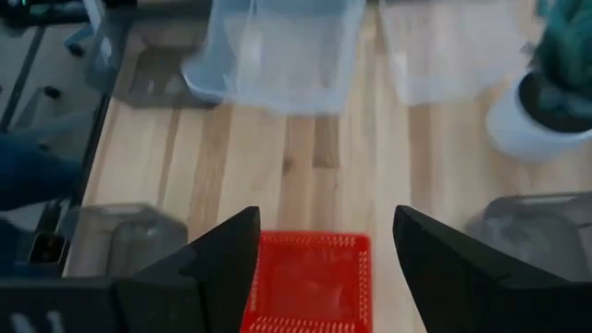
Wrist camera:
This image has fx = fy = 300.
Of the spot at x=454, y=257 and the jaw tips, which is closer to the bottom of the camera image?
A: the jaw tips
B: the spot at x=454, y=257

B

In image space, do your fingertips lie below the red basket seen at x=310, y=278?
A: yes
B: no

B

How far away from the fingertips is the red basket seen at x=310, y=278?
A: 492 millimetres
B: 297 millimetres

B

